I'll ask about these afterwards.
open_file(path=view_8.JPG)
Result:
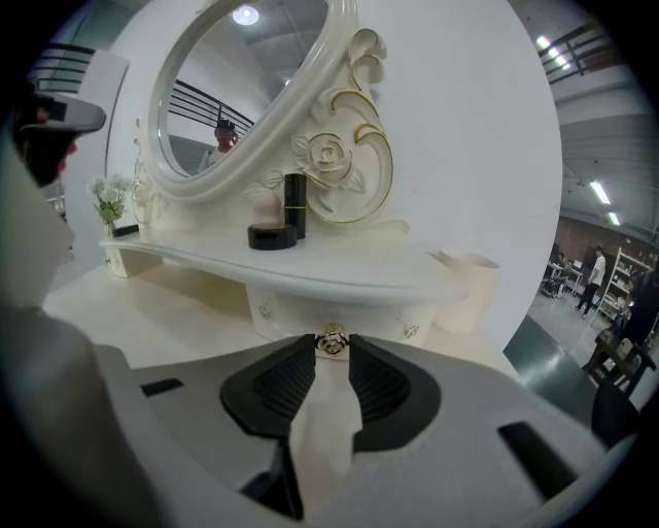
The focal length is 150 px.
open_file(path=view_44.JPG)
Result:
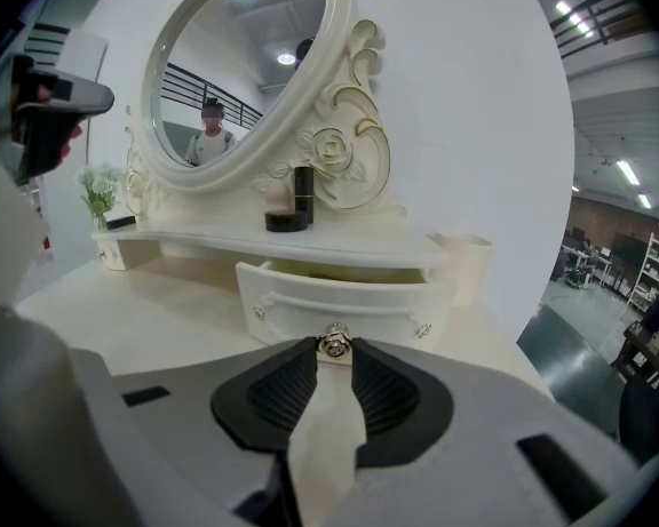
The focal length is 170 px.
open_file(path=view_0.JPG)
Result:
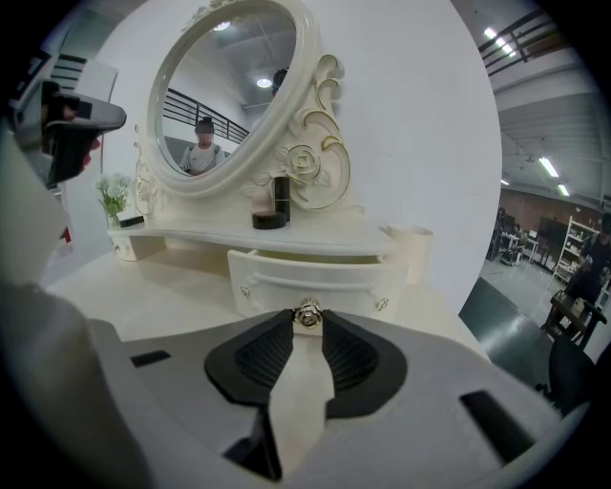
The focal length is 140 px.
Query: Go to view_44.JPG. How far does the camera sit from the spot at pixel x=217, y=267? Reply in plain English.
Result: Seen from the camera, the spot at pixel x=217, y=267 lies at a depth of 29.1 cm.
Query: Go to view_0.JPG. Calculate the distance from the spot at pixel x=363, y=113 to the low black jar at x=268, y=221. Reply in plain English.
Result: The low black jar at x=268, y=221 lies at a distance from the spot at pixel x=363, y=113 of about 27.8 cm.
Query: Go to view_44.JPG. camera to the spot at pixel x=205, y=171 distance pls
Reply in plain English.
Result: The depth at the spot at pixel x=205, y=171 is 24.4 cm.
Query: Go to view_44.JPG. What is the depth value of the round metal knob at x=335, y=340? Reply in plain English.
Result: The estimated depth of the round metal knob at x=335, y=340 from the camera is 10.7 cm.
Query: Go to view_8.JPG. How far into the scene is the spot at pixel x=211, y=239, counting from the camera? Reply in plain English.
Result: The camera sees the spot at pixel x=211, y=239 at a depth of 16.8 cm.
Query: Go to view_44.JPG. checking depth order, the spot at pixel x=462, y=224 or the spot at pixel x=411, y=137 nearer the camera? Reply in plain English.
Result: Between the spot at pixel x=462, y=224 and the spot at pixel x=411, y=137, the one more in the foreground is the spot at pixel x=411, y=137.
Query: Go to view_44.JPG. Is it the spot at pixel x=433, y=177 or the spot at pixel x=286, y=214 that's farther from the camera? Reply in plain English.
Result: Of the two, the spot at pixel x=433, y=177 and the spot at pixel x=286, y=214, the farther is the spot at pixel x=433, y=177.
